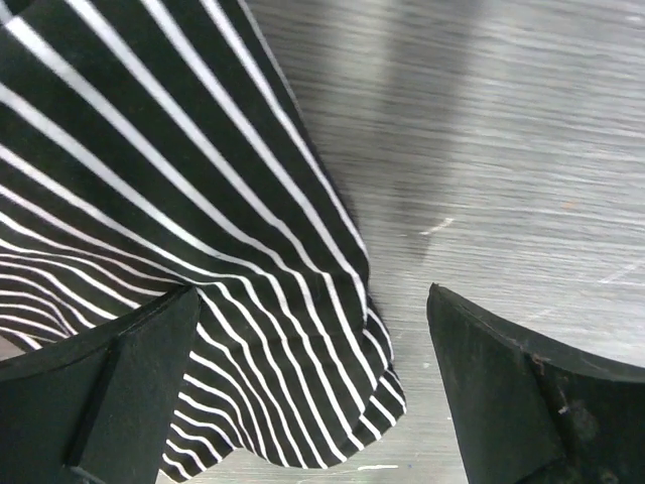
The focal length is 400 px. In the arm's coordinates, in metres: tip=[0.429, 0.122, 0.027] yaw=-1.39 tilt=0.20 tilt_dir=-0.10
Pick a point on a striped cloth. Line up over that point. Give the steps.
Striped cloth: pixel (162, 168)
Spot straight below the gripper: (311, 293)
Error right in the image: about -0.038 m
Error up in the image: about 0.062 m
Image right, in the arm's axes = (cos(yaw), sin(yaw)) = (cos(-1.39), sin(-1.39)) = (0.180, -0.984)
Image up, in the arm's axes = (-sin(yaw), cos(yaw)) = (0.984, 0.180)
Move = error right * image right + error up * image up = -0.038 * (0.180, -0.984) + 0.062 * (0.984, 0.180) = (0.054, 0.049) m
Goal = tip + move = (0.429, 0.122) + (0.054, 0.049) = (0.483, 0.171) m
Distance to move = sqrt(0.054^2 + 0.049^2) = 0.073 m
Already lined up (within 0.02 m)? 0.073 >= 0.02, so no
